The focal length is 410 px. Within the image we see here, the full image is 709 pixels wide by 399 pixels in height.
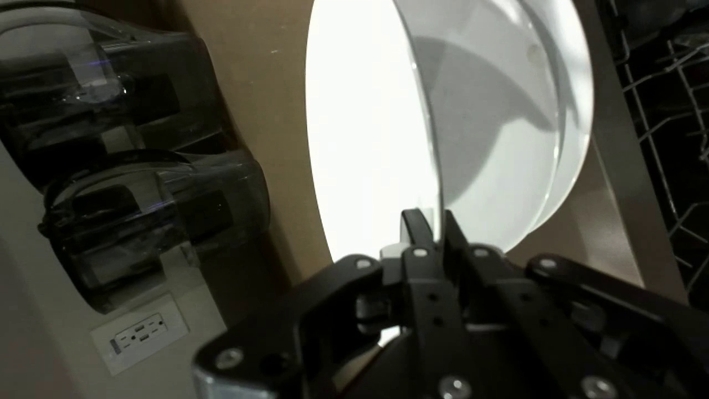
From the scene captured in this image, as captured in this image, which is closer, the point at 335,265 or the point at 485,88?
the point at 335,265

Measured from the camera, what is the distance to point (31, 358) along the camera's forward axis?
0.57 m

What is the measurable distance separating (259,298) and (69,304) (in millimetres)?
277

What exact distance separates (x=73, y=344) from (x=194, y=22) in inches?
19.43

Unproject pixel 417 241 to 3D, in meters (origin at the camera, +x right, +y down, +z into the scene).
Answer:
(0.021, 0.014, 0.140)

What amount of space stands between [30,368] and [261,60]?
53.3 cm

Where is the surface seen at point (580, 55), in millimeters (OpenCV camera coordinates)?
(92, -60, 167)

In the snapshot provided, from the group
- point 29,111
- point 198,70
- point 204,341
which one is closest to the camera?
point 29,111

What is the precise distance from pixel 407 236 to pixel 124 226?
446 mm

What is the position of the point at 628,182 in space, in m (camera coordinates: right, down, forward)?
(0.139, -0.009, 0.208)

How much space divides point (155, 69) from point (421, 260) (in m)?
0.53

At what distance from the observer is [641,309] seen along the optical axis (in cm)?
10.0

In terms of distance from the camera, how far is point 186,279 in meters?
0.67

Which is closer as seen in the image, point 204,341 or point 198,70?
point 198,70

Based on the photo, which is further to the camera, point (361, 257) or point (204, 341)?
point (204, 341)

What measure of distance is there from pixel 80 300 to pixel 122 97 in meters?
0.31

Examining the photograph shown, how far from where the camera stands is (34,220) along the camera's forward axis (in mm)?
570

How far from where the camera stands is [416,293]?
0.10m

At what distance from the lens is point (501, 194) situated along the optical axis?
18.5cm

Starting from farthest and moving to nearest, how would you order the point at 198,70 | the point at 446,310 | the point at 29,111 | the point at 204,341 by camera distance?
the point at 204,341 > the point at 198,70 > the point at 29,111 > the point at 446,310

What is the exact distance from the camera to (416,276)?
0.11m

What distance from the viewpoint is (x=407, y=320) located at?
94mm

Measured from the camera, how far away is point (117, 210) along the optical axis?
1.567 ft
